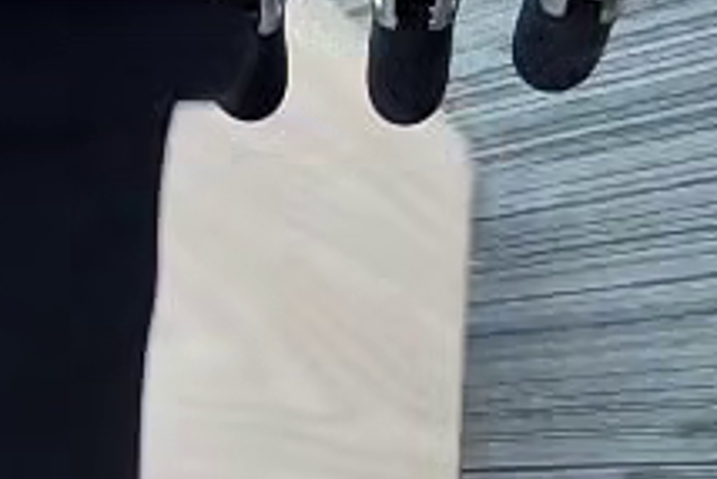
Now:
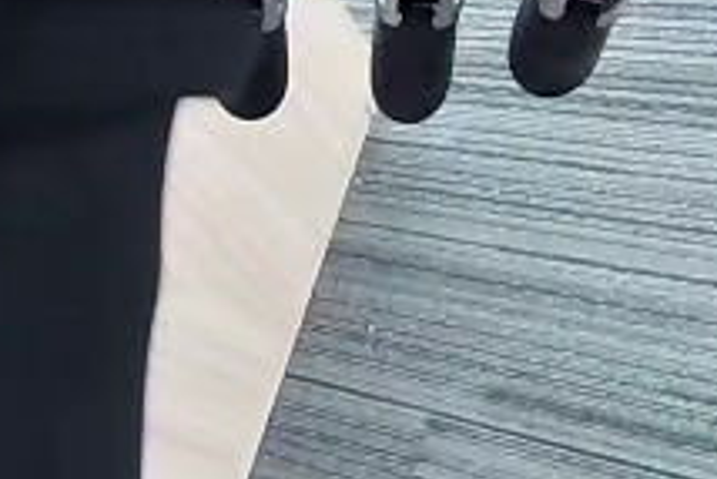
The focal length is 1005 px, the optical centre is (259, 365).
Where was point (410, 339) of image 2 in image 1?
[581, 399]
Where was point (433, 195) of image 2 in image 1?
[558, 254]
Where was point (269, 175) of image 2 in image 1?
[403, 269]
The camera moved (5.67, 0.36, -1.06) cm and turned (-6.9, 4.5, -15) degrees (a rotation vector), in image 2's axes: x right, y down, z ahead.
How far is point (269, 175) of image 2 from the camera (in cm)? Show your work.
Match in image 1: (403, 269)
Lens distortion: small
With the camera's turn undone = (403, 269) rotated by (6.9, -4.5, 15) degrees = (362, 179)
Parallax in x = 362 - 269 = 93 px
Pixels from centre = 362 - 259 = 103 px
Depth = (focal length · move right - pixels from centre · move ahead) / parallax = (1005 · 5.67 - 103 · (-1.06)) / 93 = (5698.35 - (-109.18)) / 93 = 5807.53 / 93 = 62.4 cm
